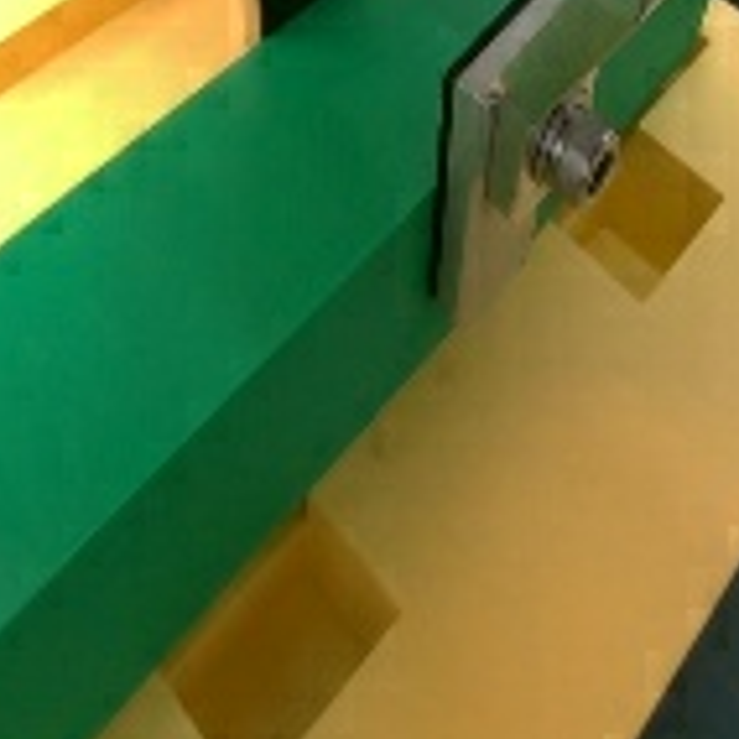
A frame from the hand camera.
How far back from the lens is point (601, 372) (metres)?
0.153 m
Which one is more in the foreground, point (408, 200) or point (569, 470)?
Point (408, 200)
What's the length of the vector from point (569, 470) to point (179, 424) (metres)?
0.074 m
